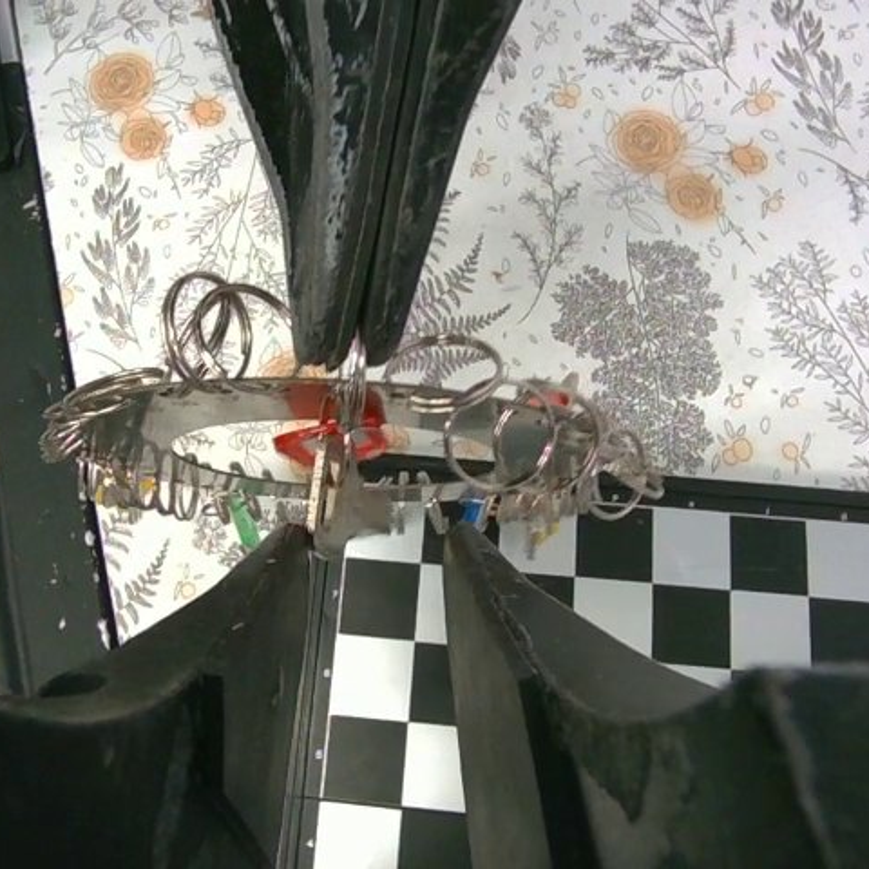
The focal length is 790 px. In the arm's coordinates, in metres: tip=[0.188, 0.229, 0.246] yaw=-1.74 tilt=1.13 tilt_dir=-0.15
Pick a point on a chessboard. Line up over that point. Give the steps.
Chessboard: at (746, 578)
Where the gripper would land: (398, 602)
Gap right in the image ≈ 0.161 m
Gap up in the image ≈ 0.010 m
Image right, in the arm's axes = (cos(yaw), sin(yaw)) = (cos(-1.74), sin(-1.74)) = (-0.168, -0.986)
Image up, in the arm's axes = (-sin(yaw), cos(yaw)) = (0.986, -0.168)
Move = gap right · image right + gap up · image up = 0.161 · (-0.168, -0.986) + 0.010 · (0.986, -0.168) = (-0.017, -0.160) m
Target = tip + move = (0.188, 0.229) + (-0.017, -0.160) = (0.171, 0.069) m
Distance to move = √((-0.017)² + (-0.160)²) = 0.161 m
Lined up to begin with (within 0.02 m)? 0.161 ≥ 0.02, so no
